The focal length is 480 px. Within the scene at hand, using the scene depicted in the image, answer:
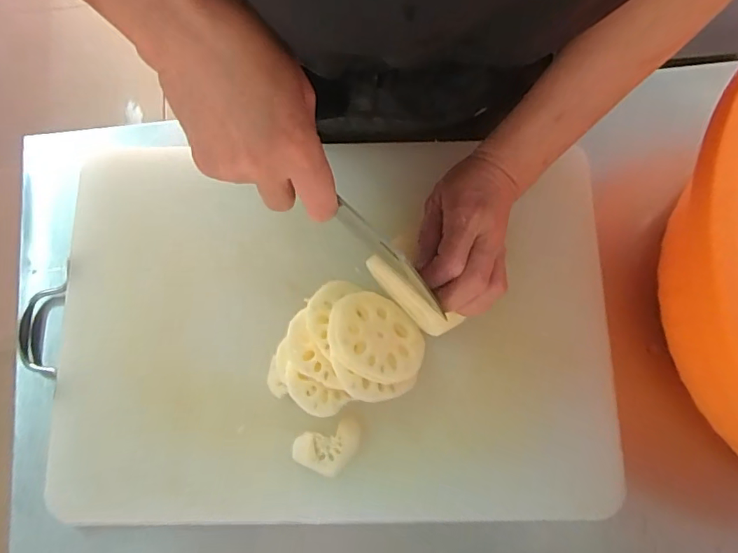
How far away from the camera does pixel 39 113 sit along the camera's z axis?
1.38m

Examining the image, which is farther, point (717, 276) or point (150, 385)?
point (150, 385)

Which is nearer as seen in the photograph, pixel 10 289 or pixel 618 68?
pixel 618 68

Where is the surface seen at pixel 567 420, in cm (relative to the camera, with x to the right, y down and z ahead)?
(16.1, 11.7, 39.2)

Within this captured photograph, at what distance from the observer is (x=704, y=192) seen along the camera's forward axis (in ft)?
0.93

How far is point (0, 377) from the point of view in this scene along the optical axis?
4.255ft

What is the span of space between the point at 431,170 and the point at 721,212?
22.8cm

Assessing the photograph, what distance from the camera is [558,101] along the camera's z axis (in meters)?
0.33

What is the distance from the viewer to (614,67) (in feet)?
1.00

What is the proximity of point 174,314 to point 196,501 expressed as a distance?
151 millimetres

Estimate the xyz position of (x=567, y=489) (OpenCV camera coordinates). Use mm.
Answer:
(154, 166, 376)

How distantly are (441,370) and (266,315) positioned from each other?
0.15m

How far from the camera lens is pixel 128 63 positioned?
1404mm

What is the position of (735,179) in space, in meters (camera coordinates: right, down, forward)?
(0.209, -0.055, 0.275)

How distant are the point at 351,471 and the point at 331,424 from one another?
0.04 metres

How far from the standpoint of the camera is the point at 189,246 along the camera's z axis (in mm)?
428

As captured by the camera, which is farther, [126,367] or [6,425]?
[6,425]

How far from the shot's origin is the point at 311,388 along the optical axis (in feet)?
1.21

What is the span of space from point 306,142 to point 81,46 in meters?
1.53

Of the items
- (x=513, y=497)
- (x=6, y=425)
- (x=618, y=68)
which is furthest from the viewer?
(x=6, y=425)

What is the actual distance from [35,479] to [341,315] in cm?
30.6

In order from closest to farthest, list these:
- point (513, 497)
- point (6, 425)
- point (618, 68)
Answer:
1. point (618, 68)
2. point (513, 497)
3. point (6, 425)

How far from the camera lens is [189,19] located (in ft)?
0.72
